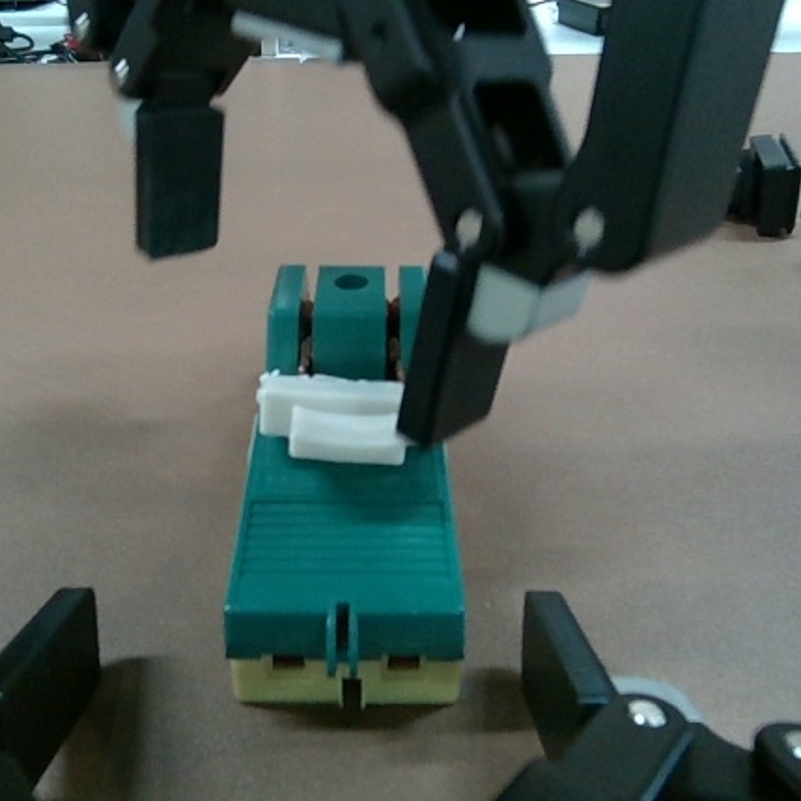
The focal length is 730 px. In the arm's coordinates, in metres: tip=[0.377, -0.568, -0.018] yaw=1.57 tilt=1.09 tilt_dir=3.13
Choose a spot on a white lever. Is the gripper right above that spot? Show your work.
White lever: at (335, 419)
Where the gripper would land: (311, 634)
Error right in the picture: about 0.007 m
Error up in the picture: about 0.012 m
Picture right, in the arm's axes = (cos(yaw), sin(yaw)) = (cos(1.57), sin(1.57)) = (0.001, 1.000)
Picture up, in the arm's axes = (-sin(yaw), cos(yaw)) = (-1.000, 0.001)
Move = error right * picture right + error up * picture up = 0.007 * (0.001, 1.000) + 0.012 * (-1.000, 0.001) = (-0.012, 0.007) m
Goal = tip + move = (0.377, -0.568) + (-0.012, 0.007) = (0.365, -0.561) m
Length of the move = sqrt((-0.012)^2 + 0.007^2) = 0.014 m
Lined up (within 0.02 m)? 0.014 < 0.02, so yes
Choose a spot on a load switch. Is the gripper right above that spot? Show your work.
Load switch: at (348, 542)
Where the gripper would land: (311, 634)
Error right in the picture: about 0.009 m
Error up in the picture: about -0.008 m (measured in the arm's xy plane; from this camera angle, the point appears above the landing spot)
Picture right, in the arm's axes = (cos(yaw), sin(yaw)) = (cos(1.57), sin(1.57)) = (0.001, 1.000)
Picture up, in the arm's axes = (-sin(yaw), cos(yaw)) = (-1.000, 0.001)
Move = error right * picture right + error up * picture up = 0.009 * (0.001, 1.000) + (-0.008) * (-1.000, 0.001) = (0.008, 0.009) m
Goal = tip + move = (0.377, -0.568) + (0.008, 0.009) = (0.385, -0.559) m
Length of the move = sqrt(0.008^2 + 0.009^2) = 0.012 m
Lined up (within 0.02 m)? 0.012 < 0.02, so yes
